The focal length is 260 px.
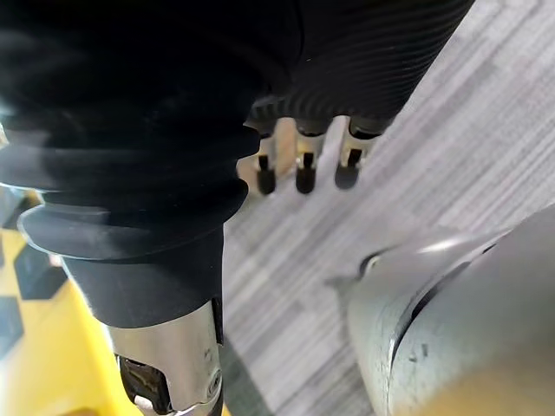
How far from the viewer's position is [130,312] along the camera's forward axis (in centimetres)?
6.2

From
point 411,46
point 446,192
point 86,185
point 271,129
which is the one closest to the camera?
point 86,185

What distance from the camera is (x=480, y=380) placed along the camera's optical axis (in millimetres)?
66

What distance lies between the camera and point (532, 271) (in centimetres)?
7.2

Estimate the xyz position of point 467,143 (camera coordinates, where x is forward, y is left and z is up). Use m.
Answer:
(0.485, -0.367, 0.141)

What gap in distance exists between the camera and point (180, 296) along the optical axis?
0.065 meters

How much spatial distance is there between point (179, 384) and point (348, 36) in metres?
0.100

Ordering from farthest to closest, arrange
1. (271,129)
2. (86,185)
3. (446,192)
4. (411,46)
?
1. (446,192)
2. (271,129)
3. (411,46)
4. (86,185)

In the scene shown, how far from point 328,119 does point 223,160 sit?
61 millimetres

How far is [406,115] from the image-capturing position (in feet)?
1.754

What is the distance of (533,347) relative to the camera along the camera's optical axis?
0.193ft

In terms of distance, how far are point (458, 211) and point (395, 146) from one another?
6.65 inches

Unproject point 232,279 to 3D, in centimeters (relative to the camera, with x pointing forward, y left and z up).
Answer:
(61.1, 8.8, -14.1)

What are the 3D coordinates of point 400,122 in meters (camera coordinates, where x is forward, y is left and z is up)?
(0.536, -0.266, 0.199)

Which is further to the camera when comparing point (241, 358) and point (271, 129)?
point (241, 358)

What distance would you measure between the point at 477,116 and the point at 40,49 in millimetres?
641

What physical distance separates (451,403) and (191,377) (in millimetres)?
84

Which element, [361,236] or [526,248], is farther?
[361,236]

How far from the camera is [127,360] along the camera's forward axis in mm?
67

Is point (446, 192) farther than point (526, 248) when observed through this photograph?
Yes

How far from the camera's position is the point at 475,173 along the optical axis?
0.472 m

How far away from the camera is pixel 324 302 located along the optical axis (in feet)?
1.720

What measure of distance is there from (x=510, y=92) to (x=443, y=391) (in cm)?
62.7
